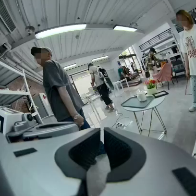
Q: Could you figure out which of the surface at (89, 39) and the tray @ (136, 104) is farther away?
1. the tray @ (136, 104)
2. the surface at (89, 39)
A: 2
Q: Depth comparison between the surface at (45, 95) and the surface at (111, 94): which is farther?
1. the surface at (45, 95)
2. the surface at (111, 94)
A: 2
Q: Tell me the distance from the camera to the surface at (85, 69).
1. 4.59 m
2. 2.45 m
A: 1
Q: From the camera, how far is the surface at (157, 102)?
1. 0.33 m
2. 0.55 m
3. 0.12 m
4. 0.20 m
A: 2
